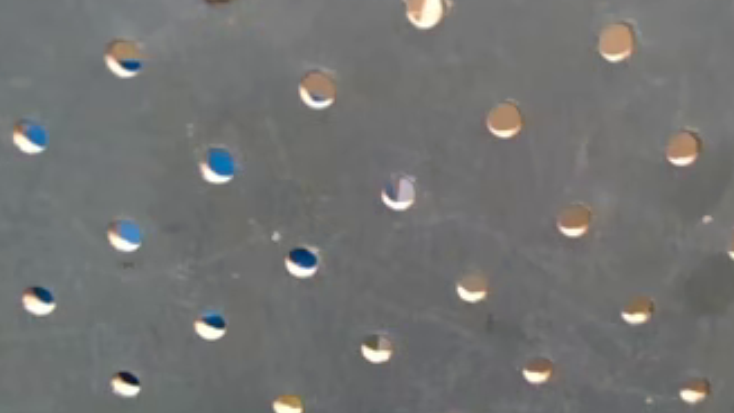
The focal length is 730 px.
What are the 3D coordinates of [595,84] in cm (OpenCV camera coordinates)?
(3.2, -1.7, 9.8)

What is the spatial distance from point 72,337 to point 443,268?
5.9 cm

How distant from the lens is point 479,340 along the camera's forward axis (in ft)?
0.372

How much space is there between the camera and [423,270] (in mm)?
110

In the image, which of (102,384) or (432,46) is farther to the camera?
(102,384)

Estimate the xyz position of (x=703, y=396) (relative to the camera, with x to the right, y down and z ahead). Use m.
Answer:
(0.056, 0.032, 0.114)

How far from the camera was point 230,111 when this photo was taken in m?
0.105

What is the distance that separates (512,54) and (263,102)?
35 mm

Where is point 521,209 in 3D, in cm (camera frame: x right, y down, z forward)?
(2.3, 0.0, 10.5)

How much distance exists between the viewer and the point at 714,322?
10.9 cm

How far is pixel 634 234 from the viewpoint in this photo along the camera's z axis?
10.5 cm

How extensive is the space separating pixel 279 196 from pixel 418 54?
2.9cm

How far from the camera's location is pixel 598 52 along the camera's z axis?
9.6cm

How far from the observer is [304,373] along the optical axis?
11.9 centimetres

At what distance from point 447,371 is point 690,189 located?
0.155ft

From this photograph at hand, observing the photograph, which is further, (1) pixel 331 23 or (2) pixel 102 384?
(2) pixel 102 384

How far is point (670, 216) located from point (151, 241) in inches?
3.04

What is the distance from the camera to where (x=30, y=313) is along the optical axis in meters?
0.119

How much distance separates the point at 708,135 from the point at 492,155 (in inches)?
1.22

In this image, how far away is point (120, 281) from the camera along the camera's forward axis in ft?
0.380
